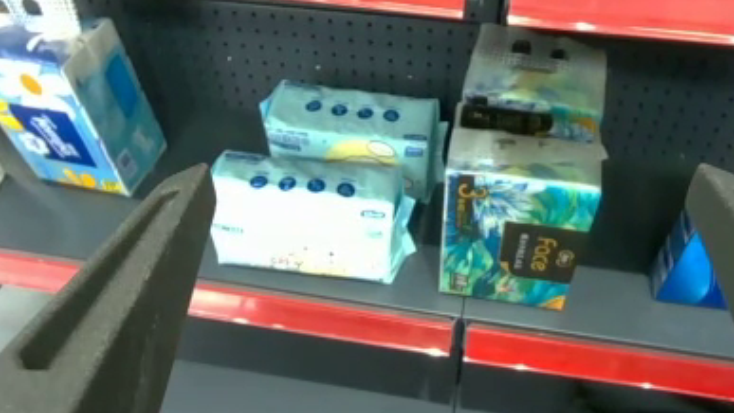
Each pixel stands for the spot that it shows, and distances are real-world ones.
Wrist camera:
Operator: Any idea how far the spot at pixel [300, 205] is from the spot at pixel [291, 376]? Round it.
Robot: That's roughly 47 cm.
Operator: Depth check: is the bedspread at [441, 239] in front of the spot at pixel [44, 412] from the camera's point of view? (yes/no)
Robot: I don't see the bedspread anywhere in the frame.
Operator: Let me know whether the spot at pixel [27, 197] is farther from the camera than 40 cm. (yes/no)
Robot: yes
